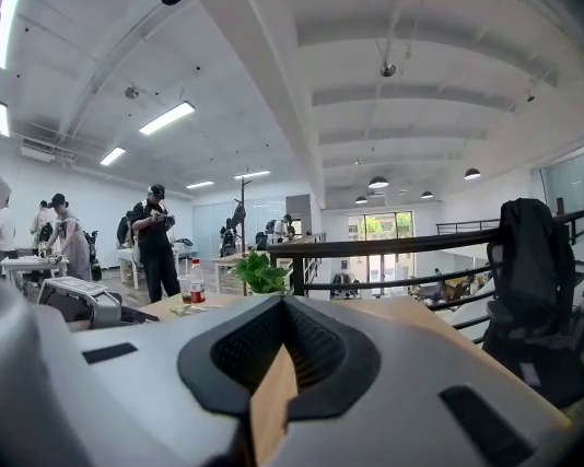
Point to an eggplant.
No eggplant visible
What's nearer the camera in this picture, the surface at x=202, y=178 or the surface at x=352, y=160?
surface at x=352, y=160
